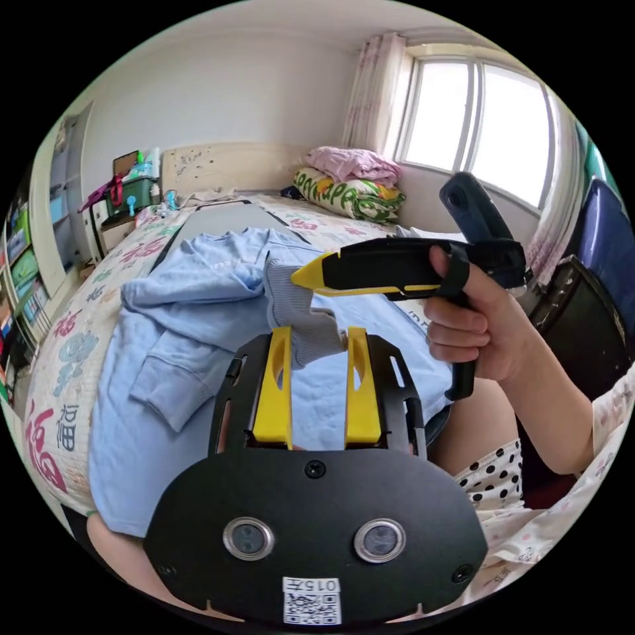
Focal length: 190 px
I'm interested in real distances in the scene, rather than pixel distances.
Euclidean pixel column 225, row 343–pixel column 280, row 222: 108.9 centimetres
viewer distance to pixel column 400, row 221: 198.8 centimetres
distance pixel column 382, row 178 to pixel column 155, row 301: 234.8 centimetres
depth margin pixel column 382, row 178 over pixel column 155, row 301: 127.0 centimetres
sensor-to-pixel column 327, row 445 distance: 26.0 centimetres
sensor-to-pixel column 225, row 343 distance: 36.6 centimetres
